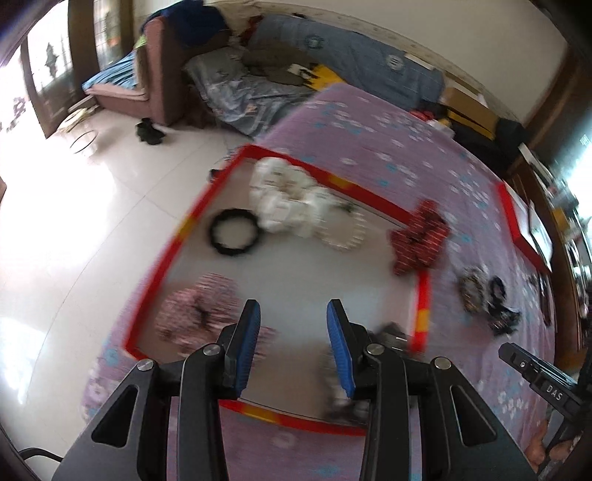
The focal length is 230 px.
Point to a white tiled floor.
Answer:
(93, 222)

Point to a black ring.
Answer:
(234, 237)

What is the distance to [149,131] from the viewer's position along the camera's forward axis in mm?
1245

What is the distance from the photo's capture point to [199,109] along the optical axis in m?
1.317

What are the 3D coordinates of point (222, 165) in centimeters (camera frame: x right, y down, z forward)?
(-44.7, -51.4, 130.9)

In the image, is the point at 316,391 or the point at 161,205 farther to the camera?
the point at 161,205

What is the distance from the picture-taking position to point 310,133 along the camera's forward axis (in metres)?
0.353

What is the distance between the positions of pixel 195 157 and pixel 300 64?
94.2cm

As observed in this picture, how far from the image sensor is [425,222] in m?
0.230

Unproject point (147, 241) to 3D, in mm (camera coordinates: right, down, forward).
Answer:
(-755, -33, 998)

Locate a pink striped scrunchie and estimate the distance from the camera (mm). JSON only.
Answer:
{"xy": [196, 315], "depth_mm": 159}

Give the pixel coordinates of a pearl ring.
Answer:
[344,233]

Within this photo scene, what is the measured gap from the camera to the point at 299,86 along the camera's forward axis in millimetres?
1167

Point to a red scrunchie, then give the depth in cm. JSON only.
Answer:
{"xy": [420, 241], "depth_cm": 23.8}

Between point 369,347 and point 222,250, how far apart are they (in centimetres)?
16.9

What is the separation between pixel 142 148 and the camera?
1.284 meters

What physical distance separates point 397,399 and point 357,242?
216 millimetres

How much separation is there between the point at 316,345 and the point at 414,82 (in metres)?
1.629

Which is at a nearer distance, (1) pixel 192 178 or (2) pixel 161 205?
(2) pixel 161 205

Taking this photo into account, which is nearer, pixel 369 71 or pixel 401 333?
pixel 401 333

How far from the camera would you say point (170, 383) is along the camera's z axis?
62 mm

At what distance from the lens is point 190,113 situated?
1385 millimetres

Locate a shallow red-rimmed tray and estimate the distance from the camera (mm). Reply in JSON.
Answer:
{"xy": [174, 255], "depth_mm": 192}
